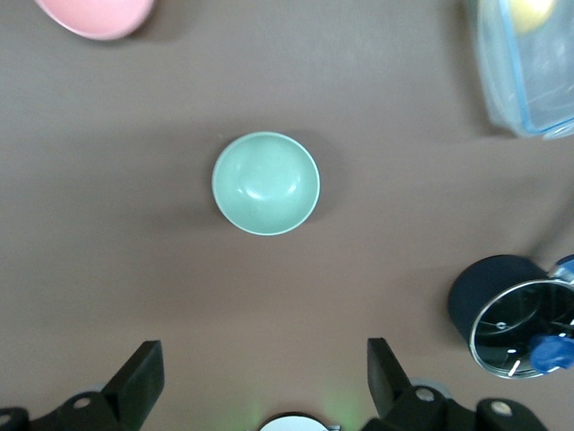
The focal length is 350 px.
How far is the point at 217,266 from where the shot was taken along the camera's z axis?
1.767 feet

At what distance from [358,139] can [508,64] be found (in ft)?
0.606

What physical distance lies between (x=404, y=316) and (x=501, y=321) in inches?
5.86

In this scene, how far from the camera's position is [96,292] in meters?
0.550

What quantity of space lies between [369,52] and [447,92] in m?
0.116

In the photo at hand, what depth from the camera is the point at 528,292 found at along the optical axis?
52.3 centimetres

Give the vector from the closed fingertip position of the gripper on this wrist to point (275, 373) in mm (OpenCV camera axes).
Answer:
(-13, 218, 451)

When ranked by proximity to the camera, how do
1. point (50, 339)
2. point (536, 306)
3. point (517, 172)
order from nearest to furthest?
1. point (517, 172)
2. point (536, 306)
3. point (50, 339)

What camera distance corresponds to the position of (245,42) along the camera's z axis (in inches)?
16.69

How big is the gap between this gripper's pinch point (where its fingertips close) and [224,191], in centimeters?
33.4

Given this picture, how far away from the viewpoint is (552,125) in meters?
0.405

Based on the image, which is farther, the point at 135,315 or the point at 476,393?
the point at 476,393

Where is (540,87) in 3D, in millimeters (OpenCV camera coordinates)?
(301, -155, 412)

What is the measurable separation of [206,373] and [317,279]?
10.54 inches

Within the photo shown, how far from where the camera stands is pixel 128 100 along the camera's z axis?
0.447m

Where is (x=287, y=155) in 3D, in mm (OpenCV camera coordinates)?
(-3, -82, 467)

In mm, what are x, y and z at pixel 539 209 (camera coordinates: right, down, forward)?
(370, -11, 509)

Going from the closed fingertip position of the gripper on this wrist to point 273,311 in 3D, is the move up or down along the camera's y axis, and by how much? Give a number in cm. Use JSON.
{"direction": "down", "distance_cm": 9.4}

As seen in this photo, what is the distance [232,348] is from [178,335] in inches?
3.68

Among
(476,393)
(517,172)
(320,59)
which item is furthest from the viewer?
(476,393)

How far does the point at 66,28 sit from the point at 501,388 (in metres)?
0.877

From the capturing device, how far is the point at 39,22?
0.413 m

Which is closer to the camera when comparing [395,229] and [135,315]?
[395,229]

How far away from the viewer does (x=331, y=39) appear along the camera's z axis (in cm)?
42.3

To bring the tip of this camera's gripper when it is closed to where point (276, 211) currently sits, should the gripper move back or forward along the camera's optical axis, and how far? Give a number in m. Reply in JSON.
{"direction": "forward", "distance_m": 0.327}

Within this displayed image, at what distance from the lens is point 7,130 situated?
45.9cm
